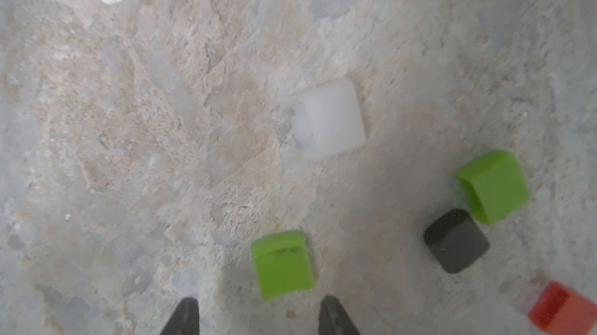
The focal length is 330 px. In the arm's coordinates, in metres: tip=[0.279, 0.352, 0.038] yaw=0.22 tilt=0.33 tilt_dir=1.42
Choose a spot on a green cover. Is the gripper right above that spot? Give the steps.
Green cover: pixel (281, 265)
Where the gripper would land: (254, 281)
Gap right in the image ~ 0.009 m
Gap up in the image ~ 0.005 m
Image right, in the arm's axes = (cos(yaw), sin(yaw)) = (cos(0.22), sin(0.22)) = (0.976, 0.218)
Image up, in the arm's axes = (-sin(yaw), cos(yaw)) = (-0.218, 0.976)
Move = gap right * image right + gap up * image up = 0.009 * (0.976, 0.218) + 0.005 * (-0.218, 0.976) = (0.008, 0.007) m
Target = tip + move = (0.279, 0.352) + (0.008, 0.007) = (0.287, 0.359) m
Distance to move = sqrt(0.008**2 + 0.007**2) = 0.011 m
Lined up (within 0.02 m)? 0.011 < 0.02, so yes
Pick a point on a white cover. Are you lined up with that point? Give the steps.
White cover: pixel (330, 121)
Where the gripper would land: (254, 281)
Gap right in the image ~ 0.023 m
Gap up in the image ~ 0.050 m
Image right, in the arm's axes = (cos(yaw), sin(yaw)) = (cos(0.22), sin(0.22)) = (0.976, 0.218)
Image up, in the arm's axes = (-sin(yaw), cos(yaw)) = (-0.218, 0.976)
Move = gap right * image right + gap up * image up = 0.023 * (0.976, 0.218) + 0.050 * (-0.218, 0.976) = (0.012, 0.054) m
Target = tip + move = (0.279, 0.352) + (0.012, 0.054) = (0.291, 0.406) m
Distance to move = sqrt(0.012**2 + 0.054**2) = 0.055 m
Lined up (within 0.02 m)? 0.055 >= 0.02, so no
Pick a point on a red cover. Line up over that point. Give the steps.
Red cover: pixel (564, 312)
Where the gripper would land: (254, 281)
Gap right in the image ~ 0.115 m
Gap up in the image ~ -0.017 m
Image right, in the arm's axes = (cos(yaw), sin(yaw)) = (cos(0.22), sin(0.22)) = (0.976, 0.218)
Image up, in the arm's axes = (-sin(yaw), cos(yaw)) = (-0.218, 0.976)
Move = gap right * image right + gap up * image up = 0.115 * (0.976, 0.218) + (-0.017) * (-0.218, 0.976) = (0.116, 0.008) m
Target = tip + move = (0.279, 0.352) + (0.116, 0.008) = (0.395, 0.360) m
Distance to move = sqrt(0.116**2 + 0.008**2) = 0.116 m
Lined up before the move (within 0.02 m)? 0.116 >= 0.02, so no
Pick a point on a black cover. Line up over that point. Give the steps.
Black cover: pixel (457, 241)
Where the gripper would land: (254, 281)
Gap right in the image ~ 0.070 m
Gap up in the image ~ 0.011 m
Image right, in the arm's axes = (cos(yaw), sin(yaw)) = (cos(0.22), sin(0.22)) = (0.976, 0.218)
Image up, in the arm's axes = (-sin(yaw), cos(yaw)) = (-0.218, 0.976)
Move = gap right * image right + gap up * image up = 0.070 * (0.976, 0.218) + 0.011 * (-0.218, 0.976) = (0.066, 0.026) m
Target = tip + move = (0.279, 0.352) + (0.066, 0.026) = (0.345, 0.378) m
Distance to move = sqrt(0.066**2 + 0.026**2) = 0.071 m
Lined up before the move (within 0.02 m)? 0.071 >= 0.02, so no
